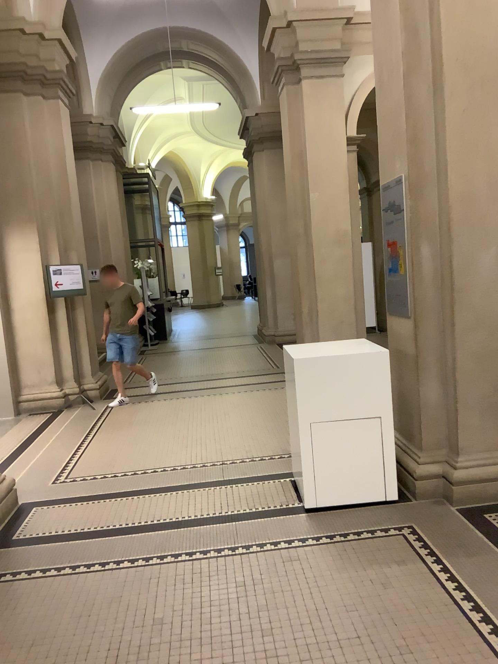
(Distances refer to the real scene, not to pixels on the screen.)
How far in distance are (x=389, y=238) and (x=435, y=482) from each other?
1680 millimetres

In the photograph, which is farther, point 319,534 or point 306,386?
point 306,386

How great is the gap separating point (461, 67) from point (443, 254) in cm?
110

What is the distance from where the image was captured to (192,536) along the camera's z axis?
328cm

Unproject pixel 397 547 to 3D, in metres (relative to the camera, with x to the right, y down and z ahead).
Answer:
(0.79, 1.17, 2.98)

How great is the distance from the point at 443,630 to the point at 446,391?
1.54m

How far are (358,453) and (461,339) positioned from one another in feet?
3.14

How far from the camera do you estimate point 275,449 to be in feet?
15.6

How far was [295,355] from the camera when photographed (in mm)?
3504

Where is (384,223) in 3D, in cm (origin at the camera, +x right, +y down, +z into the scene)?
(96, -76, 396)

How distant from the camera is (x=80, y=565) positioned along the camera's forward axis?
3.06m

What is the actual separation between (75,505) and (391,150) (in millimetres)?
3272

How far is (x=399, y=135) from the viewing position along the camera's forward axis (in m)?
3.62

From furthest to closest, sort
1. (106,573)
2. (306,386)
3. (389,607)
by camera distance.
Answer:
(306,386)
(106,573)
(389,607)

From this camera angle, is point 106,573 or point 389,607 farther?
point 106,573

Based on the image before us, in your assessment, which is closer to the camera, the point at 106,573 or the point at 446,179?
the point at 106,573

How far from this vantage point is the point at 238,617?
2.49 m

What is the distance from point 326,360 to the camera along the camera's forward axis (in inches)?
135

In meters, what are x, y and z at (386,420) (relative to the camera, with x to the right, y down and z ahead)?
(0.86, 0.57, 3.48)

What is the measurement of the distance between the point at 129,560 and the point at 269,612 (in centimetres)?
93

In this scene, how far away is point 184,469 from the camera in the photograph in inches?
174

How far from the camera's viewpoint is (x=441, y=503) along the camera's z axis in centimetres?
346

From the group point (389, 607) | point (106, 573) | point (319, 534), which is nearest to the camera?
point (389, 607)
